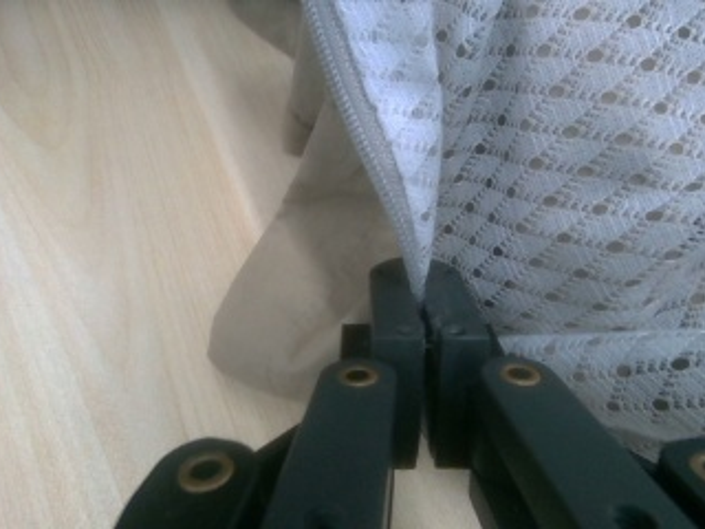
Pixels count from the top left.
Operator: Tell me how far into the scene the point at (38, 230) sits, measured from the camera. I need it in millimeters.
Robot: 152 millimeters
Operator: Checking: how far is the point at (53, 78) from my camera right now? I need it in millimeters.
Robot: 168 millimeters
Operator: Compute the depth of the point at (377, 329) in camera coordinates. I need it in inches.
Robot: 3.1 inches
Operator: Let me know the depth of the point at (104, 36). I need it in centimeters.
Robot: 17.2 centimeters
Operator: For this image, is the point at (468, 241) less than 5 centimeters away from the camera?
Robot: no
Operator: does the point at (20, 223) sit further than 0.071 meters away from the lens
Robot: yes
